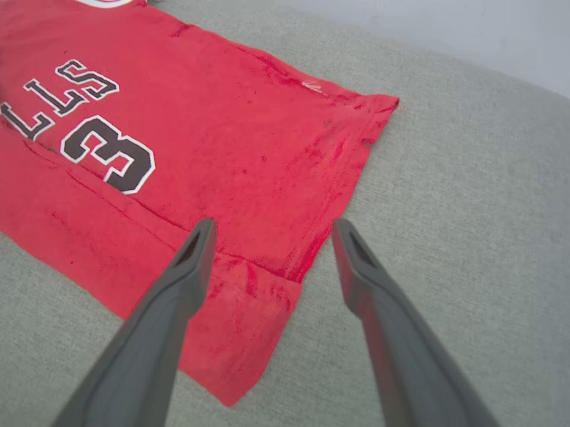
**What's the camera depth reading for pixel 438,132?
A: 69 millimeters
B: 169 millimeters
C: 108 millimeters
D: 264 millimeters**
D

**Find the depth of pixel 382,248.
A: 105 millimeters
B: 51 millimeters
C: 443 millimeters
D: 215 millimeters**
D

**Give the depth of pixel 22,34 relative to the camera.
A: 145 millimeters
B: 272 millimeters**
B

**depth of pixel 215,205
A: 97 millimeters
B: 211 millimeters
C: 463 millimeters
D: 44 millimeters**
B

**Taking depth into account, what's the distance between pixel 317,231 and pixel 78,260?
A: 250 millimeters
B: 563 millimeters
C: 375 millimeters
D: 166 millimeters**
D

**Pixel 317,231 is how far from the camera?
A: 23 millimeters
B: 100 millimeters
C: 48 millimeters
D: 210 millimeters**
D

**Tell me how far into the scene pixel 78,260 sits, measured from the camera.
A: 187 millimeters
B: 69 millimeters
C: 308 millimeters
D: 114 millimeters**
A

